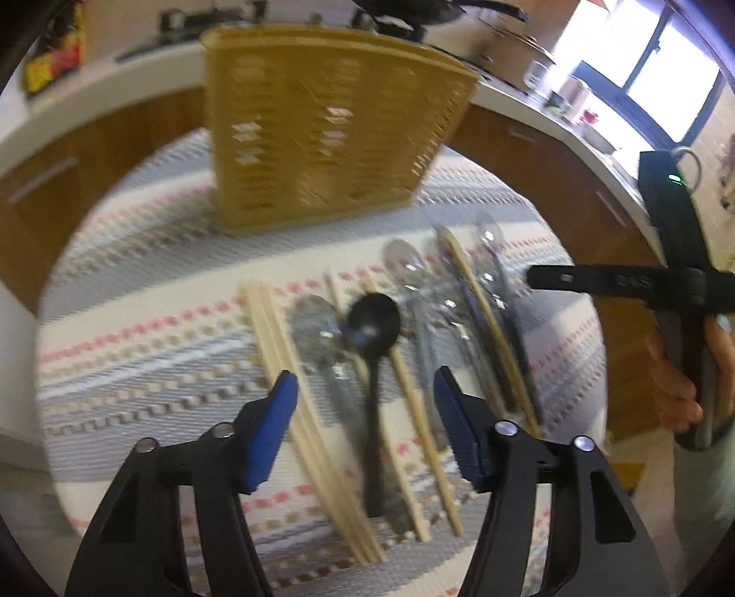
Operator: If you measured from the camera, how much farther would pixel x=540, y=129 be than pixel x=405, y=362?
Robot: by 36.5 centimetres
Operator: If you measured from the camera, how much farther would pixel x=493, y=169 be than pixel x=330, y=83?
Robot: by 55.9 centimetres
Operator: If you measured from the camera, how much farther would pixel x=460, y=306 be than pixel x=364, y=390?
Robot: by 5.8 centimetres
Operator: Tell me the distance between pixel x=460, y=306 and pixel x=493, y=169.
Robot: About 65.0 centimetres apart.
